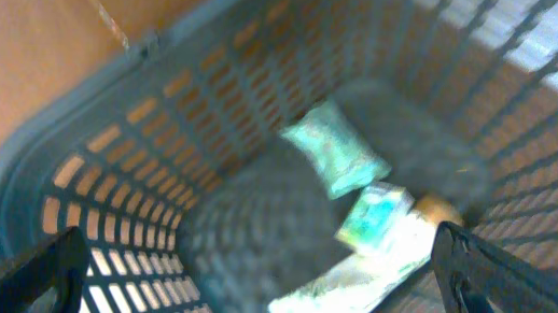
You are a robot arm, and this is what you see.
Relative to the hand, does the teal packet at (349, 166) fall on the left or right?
Right.
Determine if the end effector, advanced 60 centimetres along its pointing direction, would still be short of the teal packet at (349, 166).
No.
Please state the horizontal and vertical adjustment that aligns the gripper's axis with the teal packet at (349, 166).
9.9 centimetres right / 15.4 centimetres down.
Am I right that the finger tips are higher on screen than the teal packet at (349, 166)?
No.
